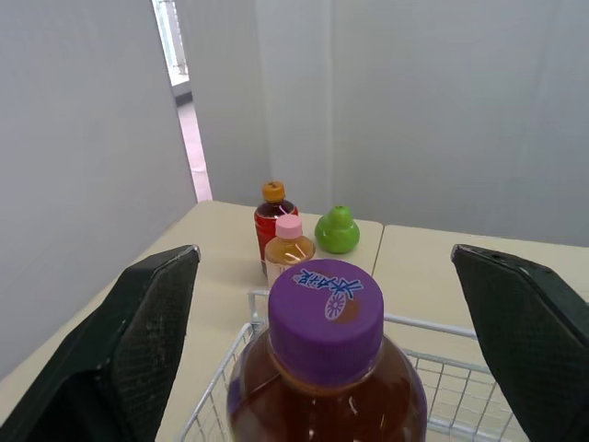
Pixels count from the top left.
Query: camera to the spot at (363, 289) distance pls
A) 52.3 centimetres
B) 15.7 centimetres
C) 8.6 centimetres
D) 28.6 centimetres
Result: C)
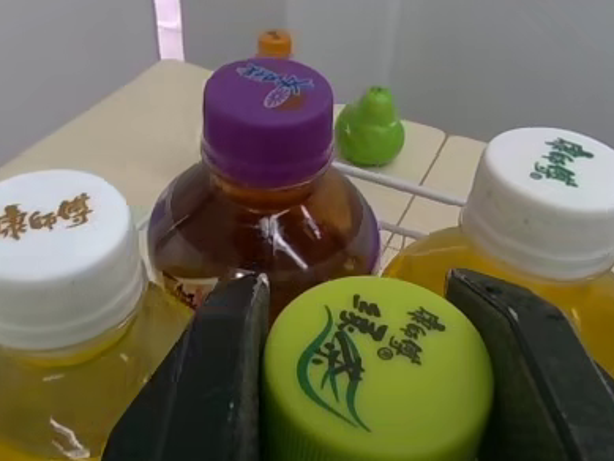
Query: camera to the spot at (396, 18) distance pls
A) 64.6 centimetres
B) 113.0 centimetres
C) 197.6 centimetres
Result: B)
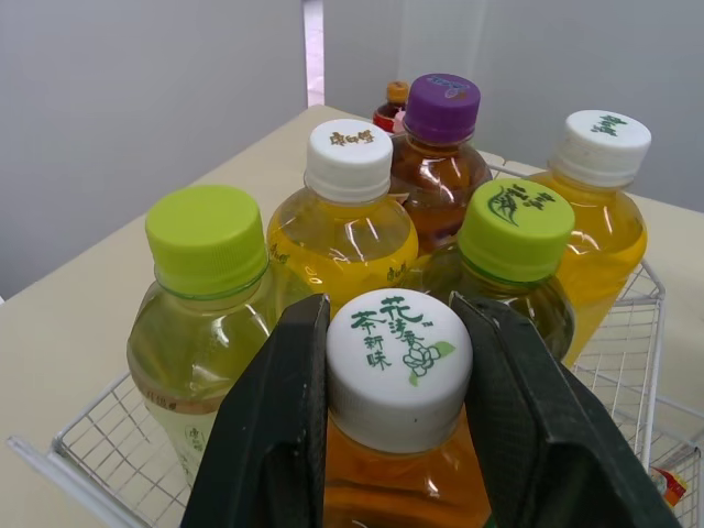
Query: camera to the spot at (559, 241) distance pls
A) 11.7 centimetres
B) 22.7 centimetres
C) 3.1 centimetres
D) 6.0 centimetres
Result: A)
